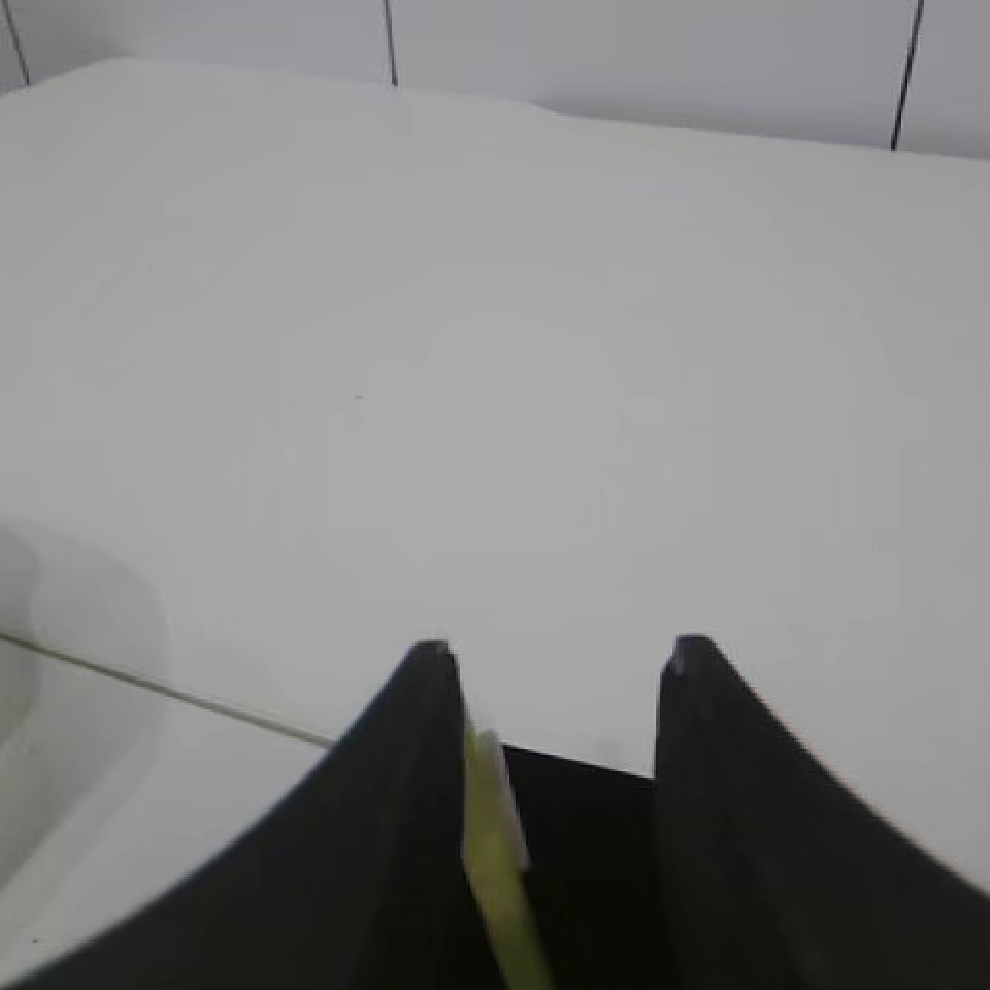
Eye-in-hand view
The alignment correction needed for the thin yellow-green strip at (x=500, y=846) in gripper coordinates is 9 millimeters to the left and 54 millimeters down.
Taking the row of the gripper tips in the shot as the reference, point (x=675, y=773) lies below it.
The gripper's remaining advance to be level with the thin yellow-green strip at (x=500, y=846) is 26 millimeters.
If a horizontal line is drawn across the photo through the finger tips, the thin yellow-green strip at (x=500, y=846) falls below it.
